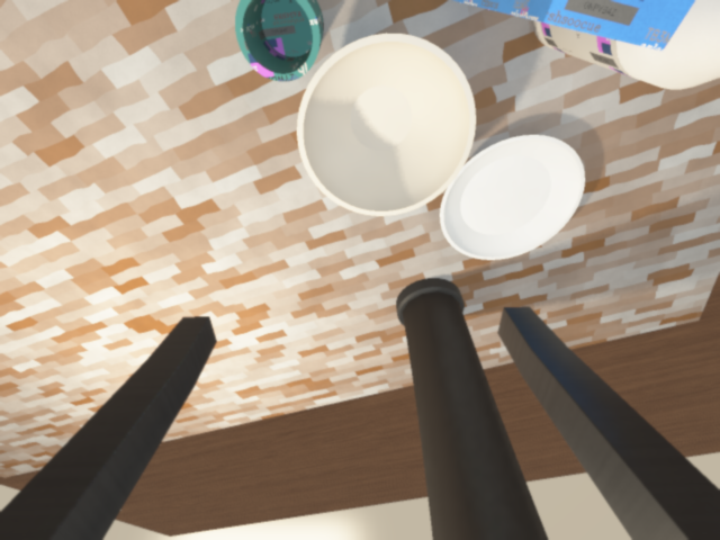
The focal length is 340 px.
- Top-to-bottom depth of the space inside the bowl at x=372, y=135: 2.0 in
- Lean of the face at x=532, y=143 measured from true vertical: 54 degrees
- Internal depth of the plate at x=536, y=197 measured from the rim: 0.6 in
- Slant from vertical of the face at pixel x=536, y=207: 88 degrees
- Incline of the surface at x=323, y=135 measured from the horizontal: 51 degrees
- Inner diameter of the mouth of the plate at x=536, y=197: 5.4 in
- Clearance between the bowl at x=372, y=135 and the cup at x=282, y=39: 0.2 in
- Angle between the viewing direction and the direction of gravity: 41 degrees
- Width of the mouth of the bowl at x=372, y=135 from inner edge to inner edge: 5.2 in
